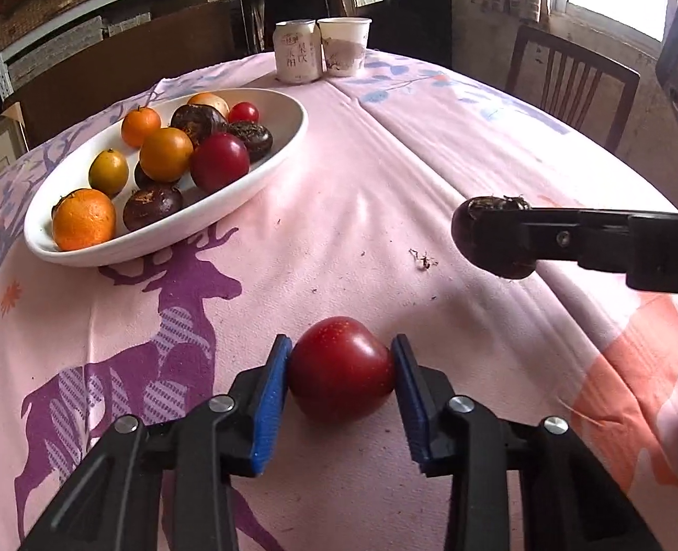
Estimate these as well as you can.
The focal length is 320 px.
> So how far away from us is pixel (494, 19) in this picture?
96.8 centimeters.
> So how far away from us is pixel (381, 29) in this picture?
102.6 centimeters.
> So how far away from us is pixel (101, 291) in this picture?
16.2 centimeters.
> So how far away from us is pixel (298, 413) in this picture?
12.2 centimeters.
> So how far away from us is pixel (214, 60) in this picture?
88.6 centimeters.
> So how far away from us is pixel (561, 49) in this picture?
51.3 centimeters.
